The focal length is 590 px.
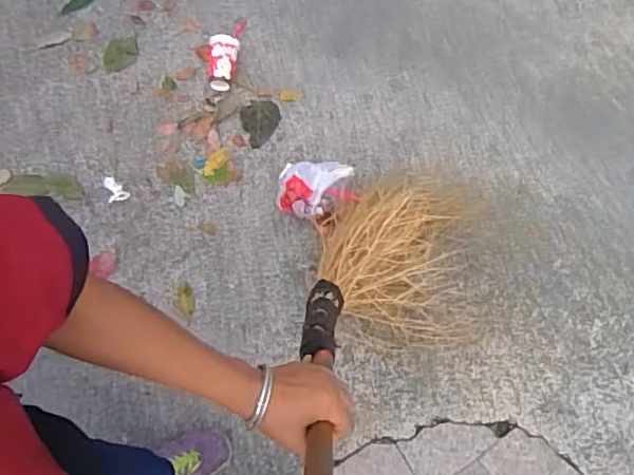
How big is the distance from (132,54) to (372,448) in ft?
4.294

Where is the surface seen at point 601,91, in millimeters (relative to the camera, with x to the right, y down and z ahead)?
(857, -441, 1786)

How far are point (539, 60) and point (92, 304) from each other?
1.701 m

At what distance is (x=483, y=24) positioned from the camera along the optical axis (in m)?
1.892

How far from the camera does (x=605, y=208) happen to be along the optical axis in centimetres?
162.0

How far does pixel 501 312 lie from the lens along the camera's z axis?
58.32 inches

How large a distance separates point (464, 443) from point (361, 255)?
0.547 meters

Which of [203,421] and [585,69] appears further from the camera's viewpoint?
[585,69]

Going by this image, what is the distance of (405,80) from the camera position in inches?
68.94

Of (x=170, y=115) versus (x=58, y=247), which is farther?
(x=170, y=115)

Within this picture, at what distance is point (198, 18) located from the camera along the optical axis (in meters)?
1.840

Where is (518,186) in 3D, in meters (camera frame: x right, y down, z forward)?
(0.557, -0.142, 1.642)

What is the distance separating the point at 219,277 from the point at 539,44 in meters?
1.221

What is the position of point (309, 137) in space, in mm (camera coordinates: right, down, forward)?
(-22, -281, 1668)

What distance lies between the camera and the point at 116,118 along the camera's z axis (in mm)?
1681

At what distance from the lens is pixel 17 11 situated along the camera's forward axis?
1.815 meters

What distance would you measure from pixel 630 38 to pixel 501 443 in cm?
135.1

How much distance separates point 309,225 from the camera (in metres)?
1.551

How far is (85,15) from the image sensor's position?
1.828 meters

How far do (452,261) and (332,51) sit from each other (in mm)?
765

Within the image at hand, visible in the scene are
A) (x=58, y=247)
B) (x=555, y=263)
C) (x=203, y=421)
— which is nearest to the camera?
(x=58, y=247)

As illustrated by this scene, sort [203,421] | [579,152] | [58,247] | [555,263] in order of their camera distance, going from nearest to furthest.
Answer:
1. [58,247]
2. [203,421]
3. [555,263]
4. [579,152]

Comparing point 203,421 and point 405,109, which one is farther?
point 405,109
